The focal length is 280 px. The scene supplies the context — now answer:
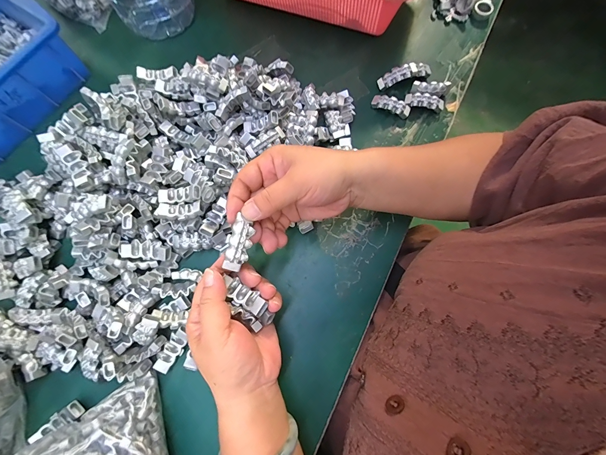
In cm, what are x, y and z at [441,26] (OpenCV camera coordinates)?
(19.6, -28.5, 39.6)

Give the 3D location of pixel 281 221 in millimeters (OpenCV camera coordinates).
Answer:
(-21, -6, 272)

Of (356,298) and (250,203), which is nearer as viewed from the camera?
(250,203)

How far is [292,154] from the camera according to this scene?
234mm

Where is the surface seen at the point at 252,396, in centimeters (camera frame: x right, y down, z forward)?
(-3.9, 13.1, 21.7)

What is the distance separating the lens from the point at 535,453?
14.0 cm

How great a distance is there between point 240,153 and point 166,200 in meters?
0.094

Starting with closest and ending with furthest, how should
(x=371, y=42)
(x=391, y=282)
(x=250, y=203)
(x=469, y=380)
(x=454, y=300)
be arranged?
(x=469, y=380)
(x=454, y=300)
(x=250, y=203)
(x=391, y=282)
(x=371, y=42)

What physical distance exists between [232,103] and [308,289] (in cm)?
22.9

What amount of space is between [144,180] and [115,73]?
0.685 ft

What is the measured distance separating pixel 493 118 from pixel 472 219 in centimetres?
121.0

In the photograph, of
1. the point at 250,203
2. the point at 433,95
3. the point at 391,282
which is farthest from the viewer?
the point at 433,95

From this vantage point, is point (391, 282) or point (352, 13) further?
point (352, 13)

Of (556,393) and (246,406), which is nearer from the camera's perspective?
(556,393)

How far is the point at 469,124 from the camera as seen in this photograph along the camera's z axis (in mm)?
1169

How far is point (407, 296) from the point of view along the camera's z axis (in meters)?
0.237

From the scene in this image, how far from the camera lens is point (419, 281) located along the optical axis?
235 millimetres

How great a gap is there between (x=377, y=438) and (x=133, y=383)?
0.749ft

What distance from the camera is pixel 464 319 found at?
0.605 ft

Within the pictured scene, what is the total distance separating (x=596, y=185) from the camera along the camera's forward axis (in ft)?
0.628

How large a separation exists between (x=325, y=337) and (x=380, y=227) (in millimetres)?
137

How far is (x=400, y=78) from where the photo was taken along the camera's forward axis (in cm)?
35.3

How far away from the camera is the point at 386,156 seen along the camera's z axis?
0.832 feet
